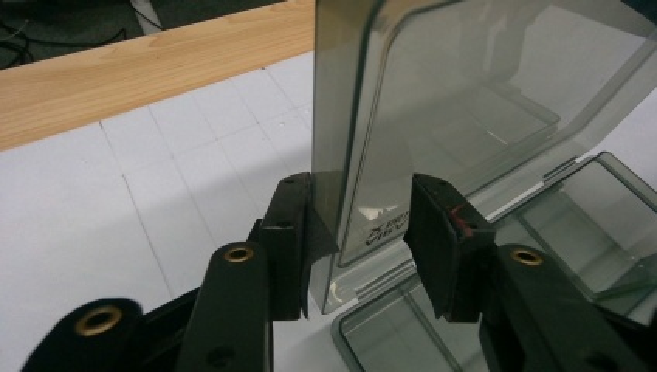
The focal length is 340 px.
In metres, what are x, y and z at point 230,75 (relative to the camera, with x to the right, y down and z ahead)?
(-0.083, -0.094, 0.282)

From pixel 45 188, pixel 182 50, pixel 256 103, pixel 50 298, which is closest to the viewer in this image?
pixel 50 298

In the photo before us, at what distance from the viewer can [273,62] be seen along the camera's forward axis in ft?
0.963

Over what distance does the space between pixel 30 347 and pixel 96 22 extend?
149.8 cm

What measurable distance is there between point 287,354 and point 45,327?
4.58 inches

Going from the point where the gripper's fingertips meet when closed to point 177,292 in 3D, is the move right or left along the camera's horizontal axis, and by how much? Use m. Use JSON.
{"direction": "left", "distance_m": 0.088}

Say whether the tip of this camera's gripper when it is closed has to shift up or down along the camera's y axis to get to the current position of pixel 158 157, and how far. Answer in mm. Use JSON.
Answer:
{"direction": "up", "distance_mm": 26}

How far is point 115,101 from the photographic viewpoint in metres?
0.254

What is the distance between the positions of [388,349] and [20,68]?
0.336 meters

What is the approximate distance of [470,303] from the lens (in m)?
0.075

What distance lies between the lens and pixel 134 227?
0.190 meters

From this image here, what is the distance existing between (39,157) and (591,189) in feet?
1.147

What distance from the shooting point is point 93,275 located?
174mm

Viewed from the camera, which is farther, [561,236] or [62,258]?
[561,236]

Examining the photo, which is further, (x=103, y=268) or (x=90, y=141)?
(x=90, y=141)

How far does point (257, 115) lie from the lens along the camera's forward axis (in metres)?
0.242

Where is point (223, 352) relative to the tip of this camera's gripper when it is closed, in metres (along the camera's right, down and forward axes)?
(-0.025, 0.017, -0.064)

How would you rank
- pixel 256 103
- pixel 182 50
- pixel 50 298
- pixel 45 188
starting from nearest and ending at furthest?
1. pixel 50 298
2. pixel 45 188
3. pixel 256 103
4. pixel 182 50

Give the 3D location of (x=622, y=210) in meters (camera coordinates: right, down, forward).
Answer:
(0.181, 0.014, 0.205)

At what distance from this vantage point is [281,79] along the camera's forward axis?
0.860 feet

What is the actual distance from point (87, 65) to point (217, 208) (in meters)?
0.185

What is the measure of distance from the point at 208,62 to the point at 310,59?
89 millimetres

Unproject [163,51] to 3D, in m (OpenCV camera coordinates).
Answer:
(-0.143, -0.116, 0.289)

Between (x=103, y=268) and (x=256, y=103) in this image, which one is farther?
(x=256, y=103)

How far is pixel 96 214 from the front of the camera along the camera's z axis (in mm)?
192

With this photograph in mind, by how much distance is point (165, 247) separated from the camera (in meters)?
0.186

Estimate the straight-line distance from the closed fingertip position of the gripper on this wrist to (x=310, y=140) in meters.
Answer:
0.130
